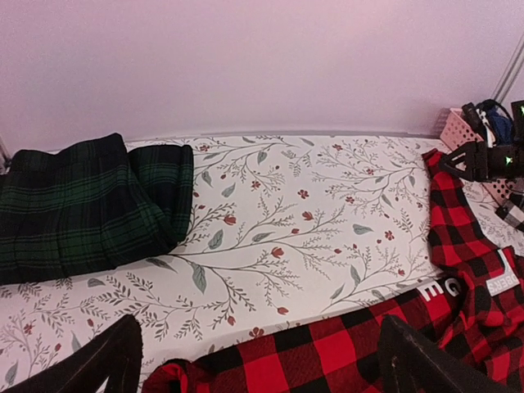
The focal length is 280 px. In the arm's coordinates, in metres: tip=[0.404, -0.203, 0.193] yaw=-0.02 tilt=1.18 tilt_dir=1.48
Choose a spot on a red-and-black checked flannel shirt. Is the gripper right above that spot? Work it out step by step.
Red-and-black checked flannel shirt: at (328, 355)
Spot straight below the gripper: (232, 372)
Gap right in the image ≈ 0.097 m
Gap up in the image ≈ 0.017 m
Image right, in the arm's axes = (cos(yaw), sin(yaw)) = (cos(-0.02), sin(-0.02)) = (1.000, -0.020)
Image up, in the arm's axes = (-sin(yaw), cos(yaw)) = (0.020, 1.000)
Move = gap right * image right + gap up * image up = 0.097 * (1.000, -0.020) + 0.017 * (0.020, 1.000) = (0.097, 0.015) m
Goal = tip + move = (0.404, -0.203) + (0.097, 0.015) = (0.501, -0.188) m
Distance to move = sqrt(0.097^2 + 0.015^2) = 0.098 m
Lined up (within 0.02 m)? 0.098 >= 0.02, so no
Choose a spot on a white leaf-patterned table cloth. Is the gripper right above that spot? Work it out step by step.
White leaf-patterned table cloth: at (308, 227)
Spot straight below the gripper: (232, 372)
Gap right in the image ≈ 0.093 m
Gap up in the image ≈ 0.187 m
Image right, in the arm's axes = (cos(yaw), sin(yaw)) = (cos(-0.02), sin(-0.02)) = (1.000, -0.020)
Image up, in the arm's axes = (-sin(yaw), cos(yaw)) = (0.020, 1.000)
Move = gap right * image right + gap up * image up = 0.093 * (1.000, -0.020) + 0.187 * (0.020, 1.000) = (0.097, 0.185) m
Goal = tip + move = (0.404, -0.203) + (0.097, 0.185) = (0.501, -0.018) m
Distance to move = sqrt(0.097^2 + 0.185^2) = 0.209 m
Lined up (within 0.02 m)? 0.209 >= 0.02, so no
